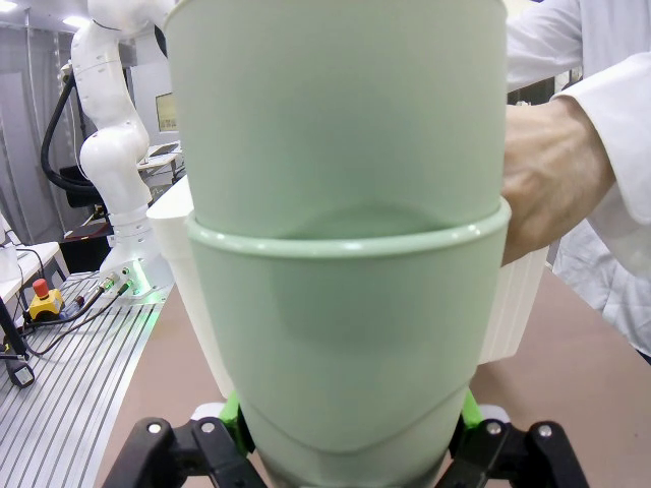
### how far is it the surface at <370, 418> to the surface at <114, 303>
0.871 meters.

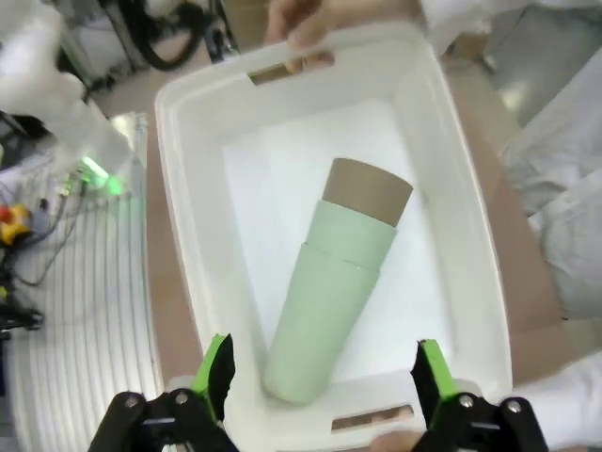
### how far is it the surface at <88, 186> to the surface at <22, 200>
0.265 meters.

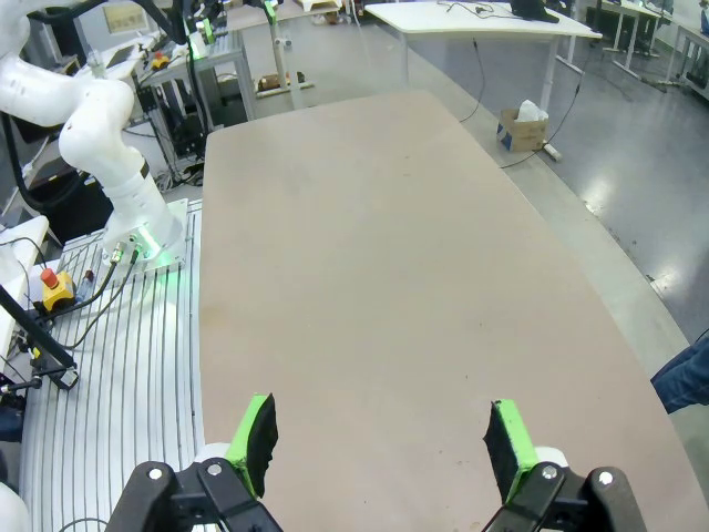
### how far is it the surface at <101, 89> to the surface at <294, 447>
0.741 meters.

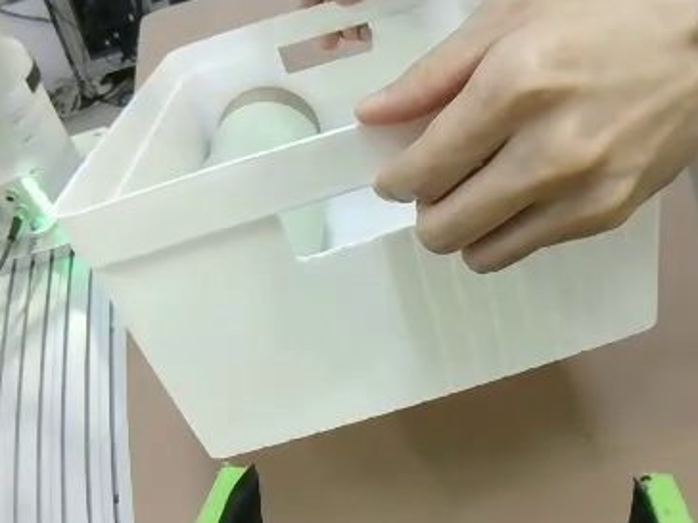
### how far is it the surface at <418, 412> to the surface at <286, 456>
0.105 meters.

